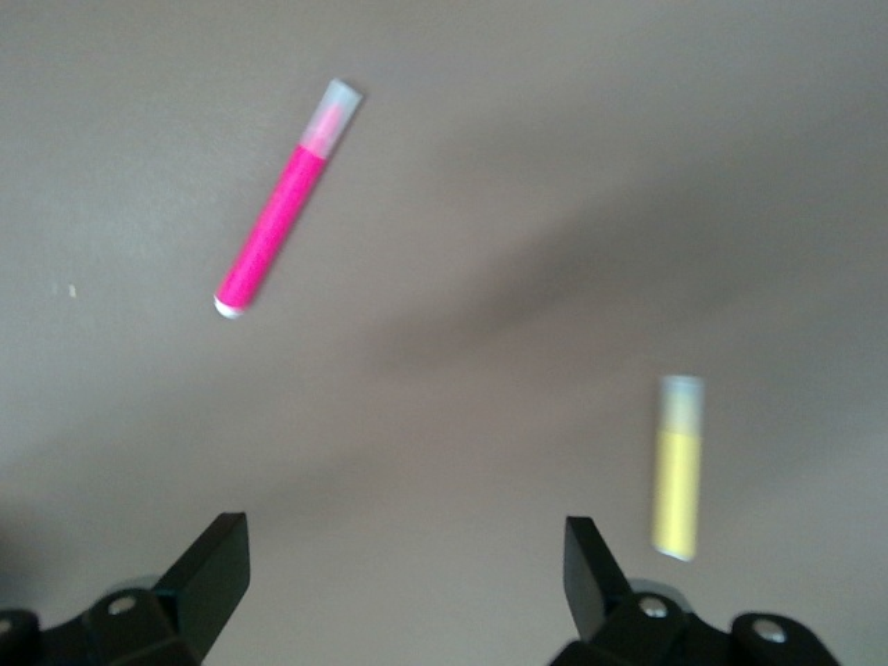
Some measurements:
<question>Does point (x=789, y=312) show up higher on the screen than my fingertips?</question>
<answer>yes</answer>
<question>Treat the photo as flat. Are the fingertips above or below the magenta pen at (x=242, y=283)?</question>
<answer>below</answer>
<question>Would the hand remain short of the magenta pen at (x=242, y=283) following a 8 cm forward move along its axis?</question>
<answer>yes</answer>
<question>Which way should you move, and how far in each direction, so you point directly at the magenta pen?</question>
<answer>left by 9.4 cm, then up by 7.3 cm</answer>
